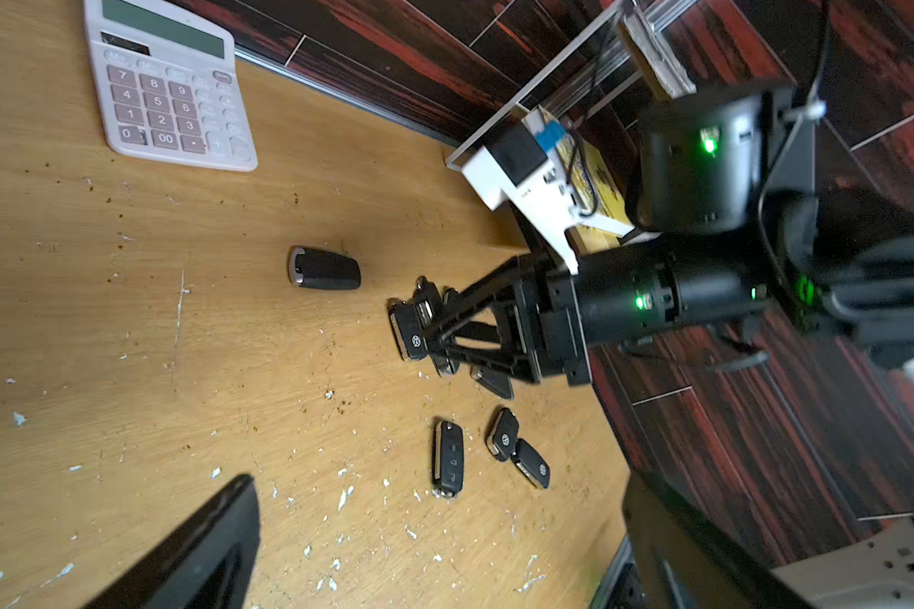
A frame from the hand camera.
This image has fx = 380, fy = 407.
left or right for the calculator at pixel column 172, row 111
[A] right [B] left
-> [B] left
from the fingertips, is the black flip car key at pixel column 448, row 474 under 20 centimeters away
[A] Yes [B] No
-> [B] No
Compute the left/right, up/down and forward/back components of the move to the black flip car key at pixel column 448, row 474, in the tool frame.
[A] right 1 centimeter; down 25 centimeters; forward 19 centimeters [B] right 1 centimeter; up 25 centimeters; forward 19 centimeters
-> [A] right 1 centimeter; down 25 centimeters; forward 19 centimeters
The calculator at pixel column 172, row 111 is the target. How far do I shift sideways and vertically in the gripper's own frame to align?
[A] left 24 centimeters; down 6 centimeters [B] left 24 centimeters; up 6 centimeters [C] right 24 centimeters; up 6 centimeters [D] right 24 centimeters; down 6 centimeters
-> [B] left 24 centimeters; up 6 centimeters
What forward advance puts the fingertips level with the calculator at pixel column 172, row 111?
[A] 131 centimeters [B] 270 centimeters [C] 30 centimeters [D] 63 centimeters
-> [C] 30 centimeters
